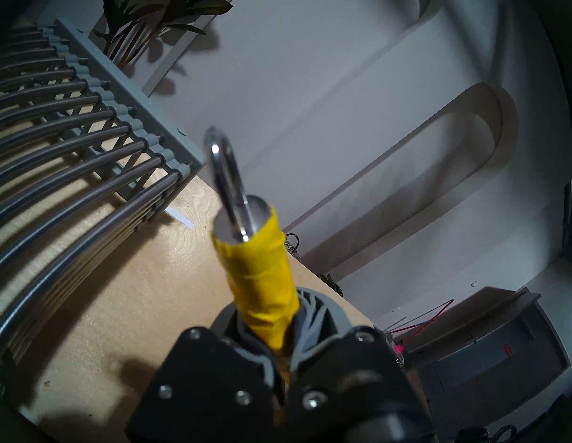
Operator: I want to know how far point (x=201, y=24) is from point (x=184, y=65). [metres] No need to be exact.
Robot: 0.3
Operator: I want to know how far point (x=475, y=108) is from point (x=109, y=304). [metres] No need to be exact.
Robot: 2.2
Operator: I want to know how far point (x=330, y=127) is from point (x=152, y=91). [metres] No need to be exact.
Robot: 1.1
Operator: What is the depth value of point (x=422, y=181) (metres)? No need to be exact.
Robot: 1.8
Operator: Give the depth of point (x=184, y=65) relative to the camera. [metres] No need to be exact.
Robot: 1.3
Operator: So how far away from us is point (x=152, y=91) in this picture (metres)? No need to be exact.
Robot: 1.3
